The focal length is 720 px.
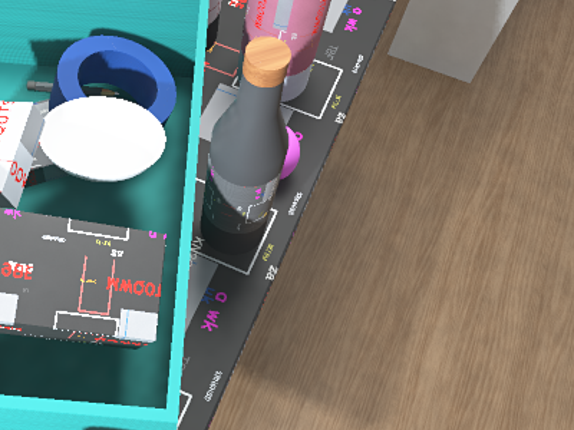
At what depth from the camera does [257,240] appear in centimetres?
65.4

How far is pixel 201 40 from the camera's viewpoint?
624 mm

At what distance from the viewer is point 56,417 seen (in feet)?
1.492

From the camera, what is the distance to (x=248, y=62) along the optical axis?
47.2 centimetres

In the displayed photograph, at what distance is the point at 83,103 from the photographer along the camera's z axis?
0.607 m

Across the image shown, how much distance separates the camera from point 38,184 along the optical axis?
657 millimetres

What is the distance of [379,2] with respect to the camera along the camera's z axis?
0.857 meters

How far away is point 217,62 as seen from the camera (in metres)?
0.773

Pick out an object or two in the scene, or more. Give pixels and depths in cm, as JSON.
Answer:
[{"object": "bowl", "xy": [102, 138], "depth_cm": 60.7}, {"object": "box", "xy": [2, 271], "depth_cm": 46.0}]

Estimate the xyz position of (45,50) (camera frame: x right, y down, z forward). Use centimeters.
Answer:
(-24.7, -16.9, 71.2)
